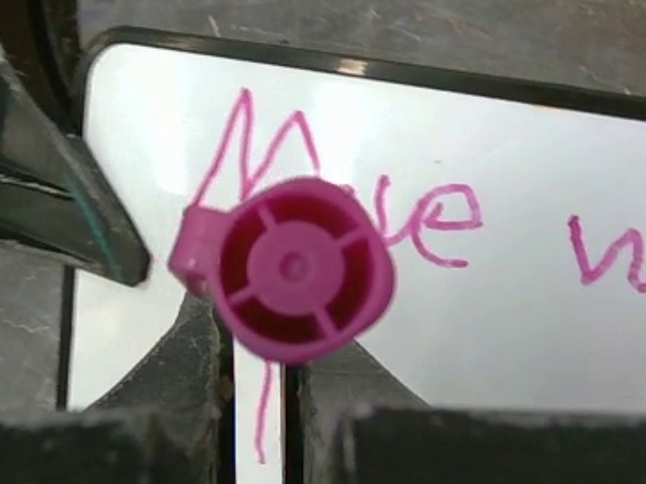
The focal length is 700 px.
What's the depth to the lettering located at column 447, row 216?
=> 19.2 centimetres
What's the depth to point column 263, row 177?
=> 21.0 centimetres
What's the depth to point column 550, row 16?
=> 36.1 centimetres
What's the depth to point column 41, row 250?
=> 23.8 centimetres
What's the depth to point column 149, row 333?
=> 23.9 centimetres
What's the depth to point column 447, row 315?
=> 19.6 centimetres
